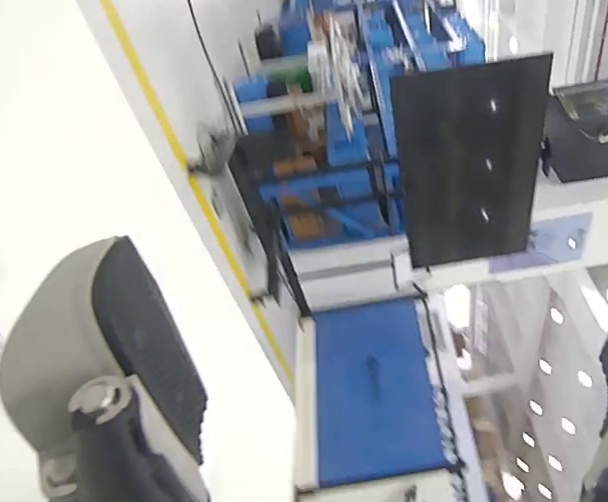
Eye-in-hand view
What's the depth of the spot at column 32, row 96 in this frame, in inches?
About 14.3 in.
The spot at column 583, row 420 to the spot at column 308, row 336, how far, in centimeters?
It's about 372.3 cm.
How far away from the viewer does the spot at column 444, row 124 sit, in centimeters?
239.6 cm, roughly.
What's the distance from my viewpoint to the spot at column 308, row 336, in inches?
The spot at column 308, row 336 sits about 159.0 in away.
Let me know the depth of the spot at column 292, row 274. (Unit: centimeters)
362.3 cm or so.
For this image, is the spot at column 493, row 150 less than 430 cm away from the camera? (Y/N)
Y
